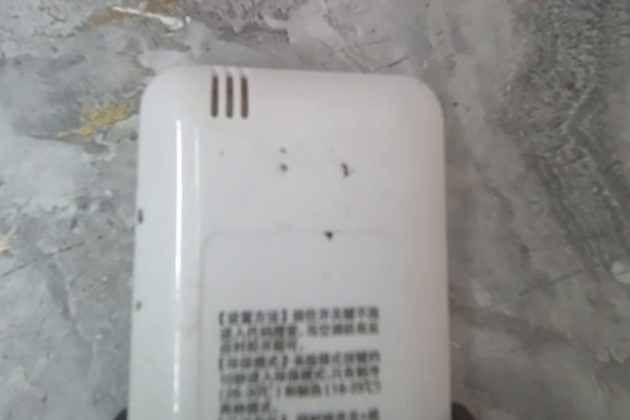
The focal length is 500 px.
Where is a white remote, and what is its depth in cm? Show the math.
Position in the image: (286, 190)
Opposite edges: (131, 335), (448, 335)
Apparent size = 448 - 131 = 317 px
Real size ~ 5.2 cm
Depth = focal length * real size / apparent size = 500 * 5.2 / 317 = 8.2 cm
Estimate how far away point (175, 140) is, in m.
0.08
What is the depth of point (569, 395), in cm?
10.6
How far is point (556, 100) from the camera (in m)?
0.11
